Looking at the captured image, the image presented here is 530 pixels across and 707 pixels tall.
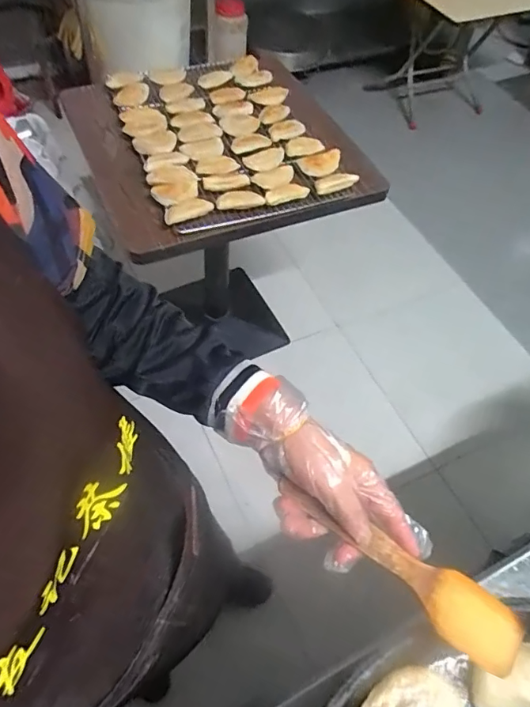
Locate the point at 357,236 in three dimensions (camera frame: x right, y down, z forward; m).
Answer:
(0.378, -0.478, 1.964)

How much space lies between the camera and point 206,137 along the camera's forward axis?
106.4 centimetres

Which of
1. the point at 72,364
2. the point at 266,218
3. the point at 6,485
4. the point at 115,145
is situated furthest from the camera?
the point at 115,145

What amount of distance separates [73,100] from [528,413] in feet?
5.562

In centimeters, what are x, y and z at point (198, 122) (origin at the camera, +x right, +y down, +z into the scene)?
(-15.1, -52.4, 108.4)

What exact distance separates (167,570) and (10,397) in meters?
0.259

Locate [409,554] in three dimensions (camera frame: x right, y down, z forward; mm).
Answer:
(118, 165, 392)

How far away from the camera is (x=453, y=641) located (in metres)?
0.385

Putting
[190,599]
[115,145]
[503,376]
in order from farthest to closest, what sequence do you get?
[503,376]
[115,145]
[190,599]

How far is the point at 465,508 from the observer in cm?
141.7

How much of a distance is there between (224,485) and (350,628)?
0.498m

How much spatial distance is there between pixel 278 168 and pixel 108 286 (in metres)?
0.759

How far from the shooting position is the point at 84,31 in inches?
70.01

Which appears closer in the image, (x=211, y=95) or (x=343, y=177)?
(x=343, y=177)

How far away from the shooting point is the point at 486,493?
142.5 cm

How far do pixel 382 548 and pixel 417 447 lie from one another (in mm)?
1220

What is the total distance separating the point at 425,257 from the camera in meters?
1.927

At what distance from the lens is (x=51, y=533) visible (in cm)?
26.1

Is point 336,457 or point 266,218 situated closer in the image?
point 336,457

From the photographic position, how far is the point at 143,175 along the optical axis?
1.005m

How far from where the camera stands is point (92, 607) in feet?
1.074

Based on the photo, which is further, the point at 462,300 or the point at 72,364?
the point at 462,300

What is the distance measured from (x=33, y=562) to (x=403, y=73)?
285.7 cm
